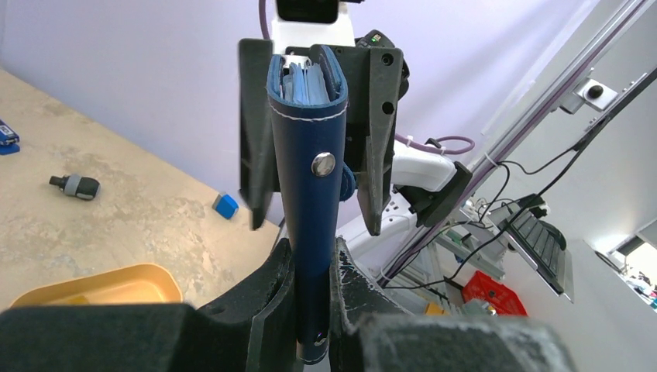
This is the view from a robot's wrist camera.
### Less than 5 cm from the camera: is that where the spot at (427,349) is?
Yes

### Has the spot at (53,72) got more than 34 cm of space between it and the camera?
Yes

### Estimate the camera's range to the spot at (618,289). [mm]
2027 mm

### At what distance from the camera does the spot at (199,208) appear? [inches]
28.8 in

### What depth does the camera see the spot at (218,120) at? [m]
0.763 m

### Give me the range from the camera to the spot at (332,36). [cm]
22.6 cm

